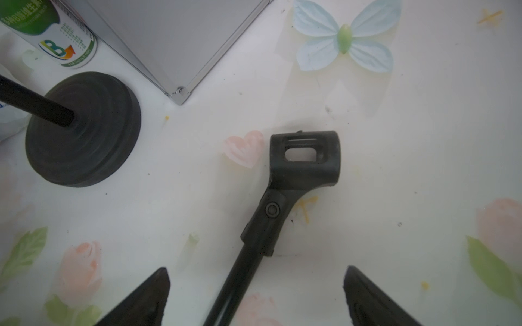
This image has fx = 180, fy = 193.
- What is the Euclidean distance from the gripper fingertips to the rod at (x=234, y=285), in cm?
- 4.1 centimetres.
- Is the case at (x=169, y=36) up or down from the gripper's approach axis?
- Up.
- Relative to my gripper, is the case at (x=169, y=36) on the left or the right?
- Left.
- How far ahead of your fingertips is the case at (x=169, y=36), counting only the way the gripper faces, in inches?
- 4.3 inches.
